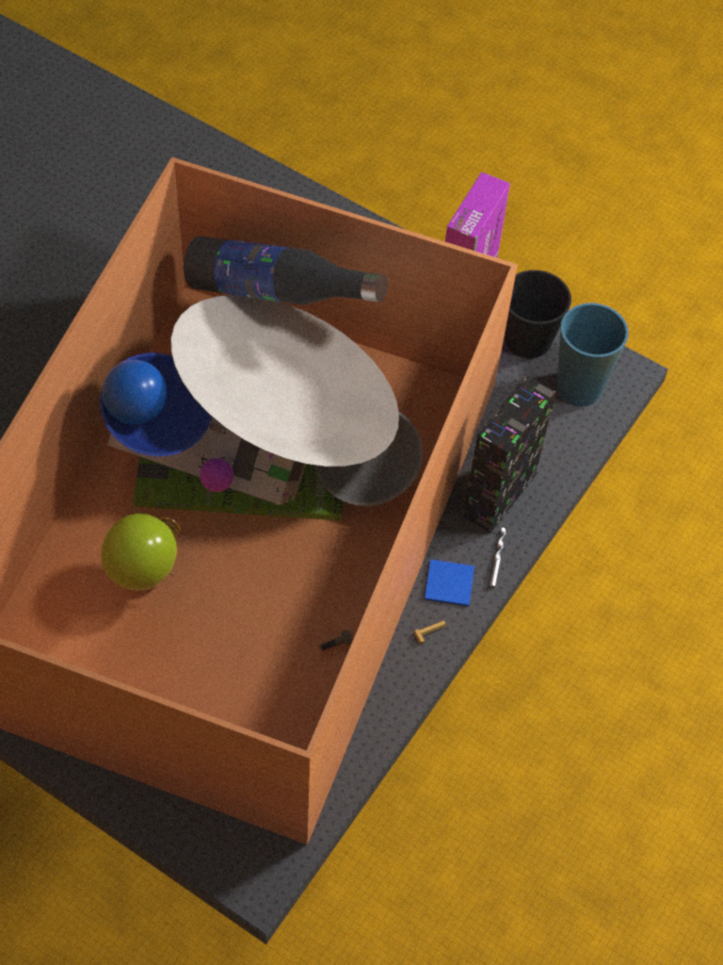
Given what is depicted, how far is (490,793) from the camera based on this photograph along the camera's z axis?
2.37m

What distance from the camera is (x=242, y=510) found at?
1755mm

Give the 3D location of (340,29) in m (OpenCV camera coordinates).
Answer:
(-0.043, -0.920, 3.231)

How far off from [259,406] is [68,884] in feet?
3.06

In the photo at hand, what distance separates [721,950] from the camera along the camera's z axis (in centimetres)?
225.7

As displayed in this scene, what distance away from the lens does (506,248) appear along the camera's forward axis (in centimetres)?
293.8

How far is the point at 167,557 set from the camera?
160.7 centimetres

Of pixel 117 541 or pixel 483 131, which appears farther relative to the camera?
pixel 483 131

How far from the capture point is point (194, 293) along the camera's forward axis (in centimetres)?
192.5

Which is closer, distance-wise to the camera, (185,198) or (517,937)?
(185,198)

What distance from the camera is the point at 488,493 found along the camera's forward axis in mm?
1705

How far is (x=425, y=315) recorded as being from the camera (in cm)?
180.4

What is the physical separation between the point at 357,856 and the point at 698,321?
46.15 inches

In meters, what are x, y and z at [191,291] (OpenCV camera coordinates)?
(-0.206, -0.231, 1.926)

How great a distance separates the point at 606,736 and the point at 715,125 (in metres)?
1.33

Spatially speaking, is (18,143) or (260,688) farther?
(18,143)

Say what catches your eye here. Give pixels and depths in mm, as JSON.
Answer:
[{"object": "bottle", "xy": [274, 273], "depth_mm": 1712}, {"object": "bolt", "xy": [338, 641], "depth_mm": 1670}]

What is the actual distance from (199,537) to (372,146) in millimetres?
1509
